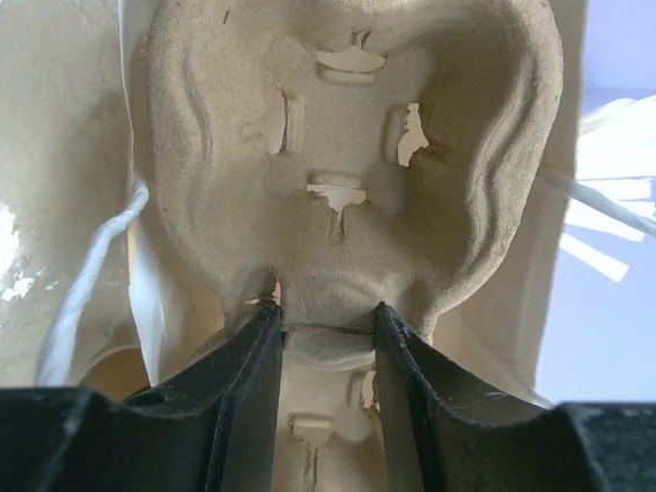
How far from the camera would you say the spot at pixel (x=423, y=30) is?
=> The range from the camera to the spot at pixel (x=423, y=30) is 4.8 inches.
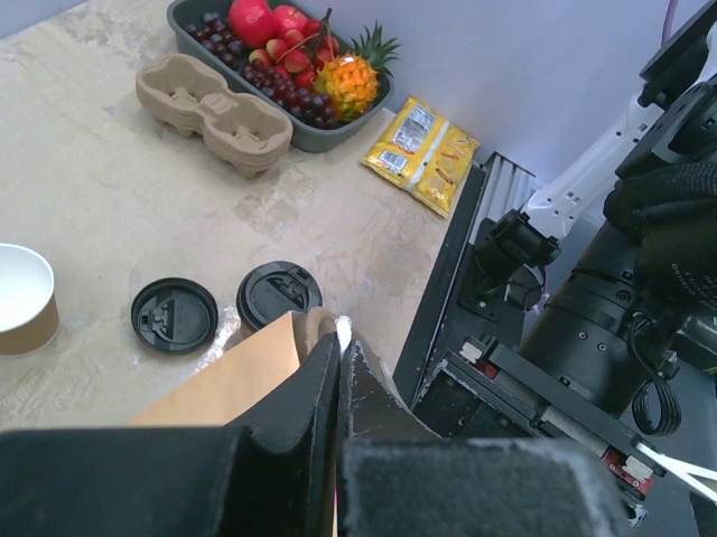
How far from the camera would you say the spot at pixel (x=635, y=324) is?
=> The range from the camera to the spot at pixel (x=635, y=324) is 7.8 inches.
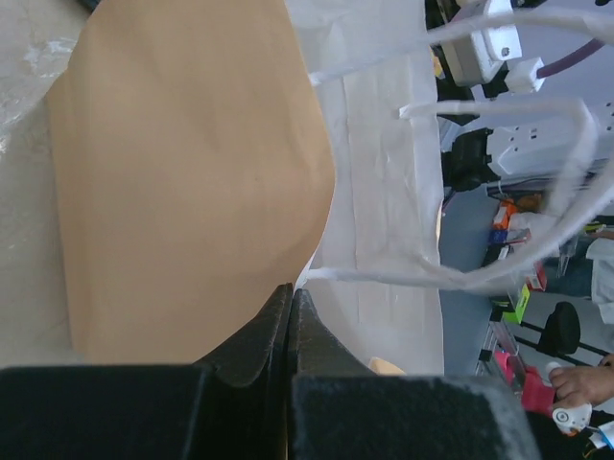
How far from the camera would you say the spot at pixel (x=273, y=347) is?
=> The range from the camera to the spot at pixel (x=273, y=347) is 3.4 inches.
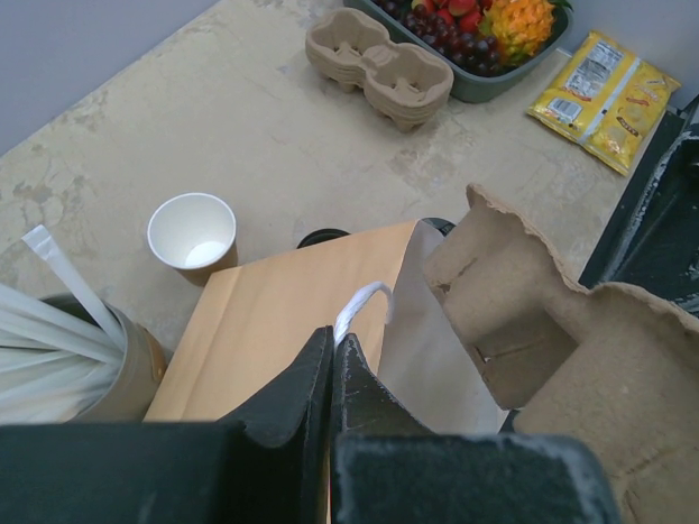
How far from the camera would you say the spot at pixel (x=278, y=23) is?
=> The range from the camera to the spot at pixel (x=278, y=23) is 28.1 inches.
